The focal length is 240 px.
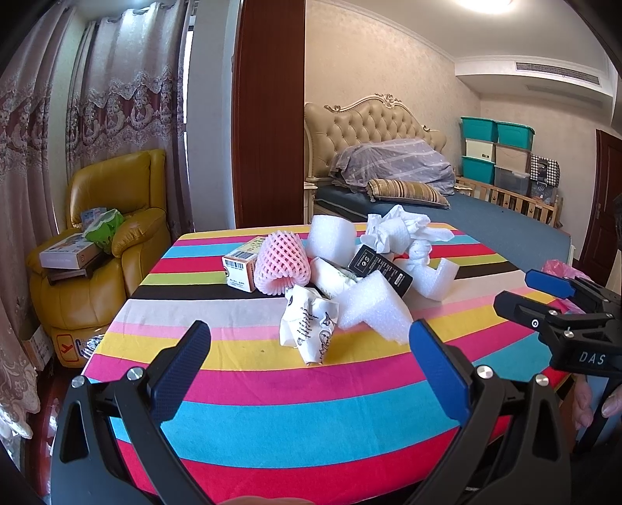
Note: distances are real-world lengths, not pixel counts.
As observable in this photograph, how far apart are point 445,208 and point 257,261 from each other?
1.513m

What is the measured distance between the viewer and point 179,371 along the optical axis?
76mm

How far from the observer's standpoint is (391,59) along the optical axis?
6.657ft

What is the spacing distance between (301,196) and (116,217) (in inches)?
42.47

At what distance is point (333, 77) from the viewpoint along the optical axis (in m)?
1.887

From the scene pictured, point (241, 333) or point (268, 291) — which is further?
point (268, 291)

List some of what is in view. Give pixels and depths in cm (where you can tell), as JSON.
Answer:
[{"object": "black box", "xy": [381, 268]}, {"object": "crumpled printed paper bag", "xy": [309, 330], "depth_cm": 23.0}, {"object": "small carton", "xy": [241, 268], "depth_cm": 35.3}, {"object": "bed", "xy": [467, 218], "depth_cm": 127.2}, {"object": "yellow armchair", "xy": [139, 232], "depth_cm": 90.1}, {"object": "pink foam fruit net", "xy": [282, 262]}]

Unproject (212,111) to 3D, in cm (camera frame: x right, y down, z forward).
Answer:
(-65.4, -95.2, 129.1)

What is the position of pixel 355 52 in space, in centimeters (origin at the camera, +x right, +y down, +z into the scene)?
(47.7, -216.5, 185.8)

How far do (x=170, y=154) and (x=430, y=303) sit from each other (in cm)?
187.9

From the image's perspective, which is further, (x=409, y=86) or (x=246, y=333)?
(x=409, y=86)

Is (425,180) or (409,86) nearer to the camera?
(425,180)

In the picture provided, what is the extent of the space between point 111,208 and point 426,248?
5.689 feet

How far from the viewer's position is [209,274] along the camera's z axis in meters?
0.412

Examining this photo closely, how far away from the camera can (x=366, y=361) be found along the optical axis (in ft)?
0.790

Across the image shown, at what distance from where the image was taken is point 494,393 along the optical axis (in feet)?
0.168

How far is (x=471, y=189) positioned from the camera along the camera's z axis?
2856 millimetres

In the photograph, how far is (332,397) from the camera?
0.203 metres
